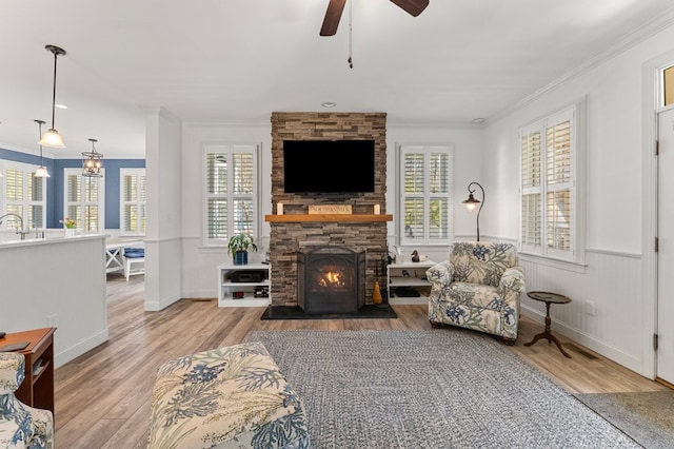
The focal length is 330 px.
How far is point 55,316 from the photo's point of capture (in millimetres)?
2660

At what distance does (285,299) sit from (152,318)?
1.64m

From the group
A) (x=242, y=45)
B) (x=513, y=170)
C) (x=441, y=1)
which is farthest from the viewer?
(x=513, y=170)

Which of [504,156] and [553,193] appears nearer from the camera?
[553,193]

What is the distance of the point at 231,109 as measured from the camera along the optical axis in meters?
4.33

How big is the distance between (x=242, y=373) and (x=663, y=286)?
3011 millimetres

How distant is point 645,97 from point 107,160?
900cm

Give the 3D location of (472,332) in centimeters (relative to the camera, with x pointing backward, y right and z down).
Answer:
(-338, 140, 112)

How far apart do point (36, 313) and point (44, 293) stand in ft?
0.51

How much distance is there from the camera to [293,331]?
3512 millimetres

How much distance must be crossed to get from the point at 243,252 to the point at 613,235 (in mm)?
4088

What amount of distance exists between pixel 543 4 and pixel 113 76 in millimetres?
3841

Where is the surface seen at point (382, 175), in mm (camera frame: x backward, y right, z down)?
(-4625, 650, -695)

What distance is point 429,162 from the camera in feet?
16.5

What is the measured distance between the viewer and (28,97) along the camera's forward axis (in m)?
3.96

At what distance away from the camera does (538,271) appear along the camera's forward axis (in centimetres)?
373

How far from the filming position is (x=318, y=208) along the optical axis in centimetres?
451

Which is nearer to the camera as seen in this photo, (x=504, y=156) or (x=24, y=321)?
(x=24, y=321)

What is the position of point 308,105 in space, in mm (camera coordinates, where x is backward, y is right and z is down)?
(-4258, -378, -1547)

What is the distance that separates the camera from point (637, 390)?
2.31 metres

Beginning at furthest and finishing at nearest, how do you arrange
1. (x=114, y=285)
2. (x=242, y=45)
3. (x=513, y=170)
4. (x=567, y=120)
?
1. (x=114, y=285)
2. (x=513, y=170)
3. (x=567, y=120)
4. (x=242, y=45)

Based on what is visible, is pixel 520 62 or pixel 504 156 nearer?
pixel 520 62

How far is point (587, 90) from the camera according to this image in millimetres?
3072
